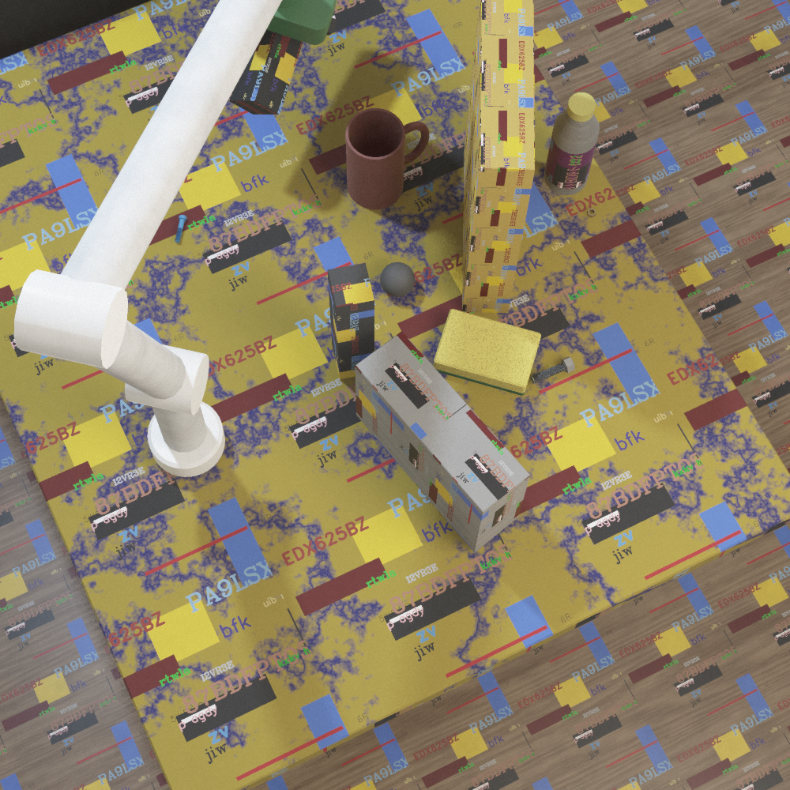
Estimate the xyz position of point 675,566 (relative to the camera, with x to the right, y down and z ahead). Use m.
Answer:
(0.302, 0.185, 1.673)

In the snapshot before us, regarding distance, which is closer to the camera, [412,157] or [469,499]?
[469,499]

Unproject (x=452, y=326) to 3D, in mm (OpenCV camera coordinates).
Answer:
(64, -77, 1747)

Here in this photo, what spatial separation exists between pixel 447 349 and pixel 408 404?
6.60 inches

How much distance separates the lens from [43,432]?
1722mm

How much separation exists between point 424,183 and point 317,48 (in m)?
0.230

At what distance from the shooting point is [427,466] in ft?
5.290

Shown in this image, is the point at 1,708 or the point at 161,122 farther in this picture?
the point at 1,708

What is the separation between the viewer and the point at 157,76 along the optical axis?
1.898m

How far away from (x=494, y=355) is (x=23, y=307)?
0.700 metres

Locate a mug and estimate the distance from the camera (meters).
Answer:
(378,141), 1.810 meters

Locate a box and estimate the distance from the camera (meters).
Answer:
[351,317], 1.603 meters

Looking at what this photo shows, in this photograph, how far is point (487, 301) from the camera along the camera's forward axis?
1756 millimetres

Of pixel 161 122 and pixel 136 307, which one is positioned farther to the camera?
pixel 136 307

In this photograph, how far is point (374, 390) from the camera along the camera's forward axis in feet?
5.246

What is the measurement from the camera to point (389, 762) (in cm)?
228.0

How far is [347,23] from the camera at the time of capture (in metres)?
1.931

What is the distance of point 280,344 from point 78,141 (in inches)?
14.33

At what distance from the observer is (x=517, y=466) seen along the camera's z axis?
5.125ft
